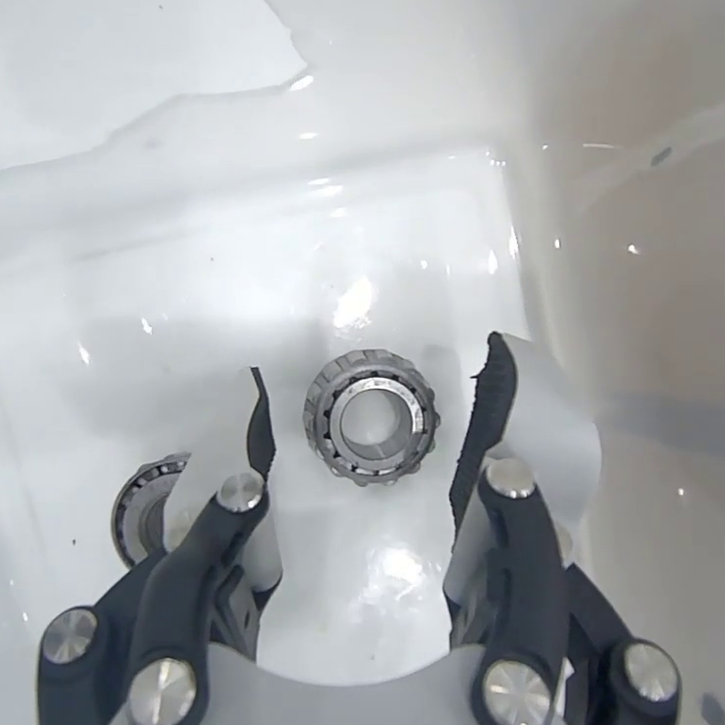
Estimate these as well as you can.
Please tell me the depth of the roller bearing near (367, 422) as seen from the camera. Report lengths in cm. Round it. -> 13 cm
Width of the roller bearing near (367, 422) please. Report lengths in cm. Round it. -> 4 cm
